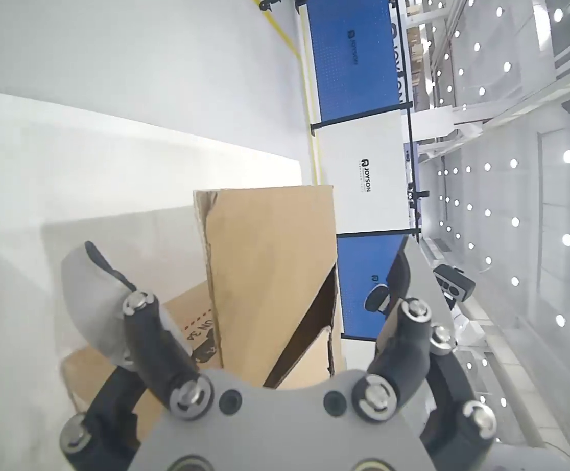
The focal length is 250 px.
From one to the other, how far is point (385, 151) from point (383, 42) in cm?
116.6

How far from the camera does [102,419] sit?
7.2cm

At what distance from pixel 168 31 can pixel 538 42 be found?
5.78 metres

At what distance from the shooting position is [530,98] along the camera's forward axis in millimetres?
3807

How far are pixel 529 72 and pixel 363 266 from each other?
4631 mm

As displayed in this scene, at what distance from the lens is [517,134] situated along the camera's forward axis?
4.69m

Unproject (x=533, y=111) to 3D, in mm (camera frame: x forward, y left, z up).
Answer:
(4183, -4677, 2328)

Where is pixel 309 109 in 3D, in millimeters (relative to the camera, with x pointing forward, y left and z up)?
(2944, -304, 1542)

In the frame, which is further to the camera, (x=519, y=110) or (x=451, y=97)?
(x=451, y=97)

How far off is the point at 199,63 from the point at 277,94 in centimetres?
103.1

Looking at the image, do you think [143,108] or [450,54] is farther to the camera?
[450,54]

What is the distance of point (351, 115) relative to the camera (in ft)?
9.10

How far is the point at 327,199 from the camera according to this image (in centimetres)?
30.9

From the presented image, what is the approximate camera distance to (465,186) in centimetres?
627.6

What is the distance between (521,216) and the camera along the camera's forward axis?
4.80 meters

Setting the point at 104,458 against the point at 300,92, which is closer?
the point at 104,458

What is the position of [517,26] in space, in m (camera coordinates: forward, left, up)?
(3.830, -4.194, 3.751)

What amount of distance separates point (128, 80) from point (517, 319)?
7.26 m

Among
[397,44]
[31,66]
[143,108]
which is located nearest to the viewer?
[31,66]

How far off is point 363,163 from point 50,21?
2733 millimetres

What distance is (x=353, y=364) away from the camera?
135.31 inches

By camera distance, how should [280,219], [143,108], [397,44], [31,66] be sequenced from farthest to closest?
[397,44]
[143,108]
[31,66]
[280,219]

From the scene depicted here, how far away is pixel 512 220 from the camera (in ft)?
16.55
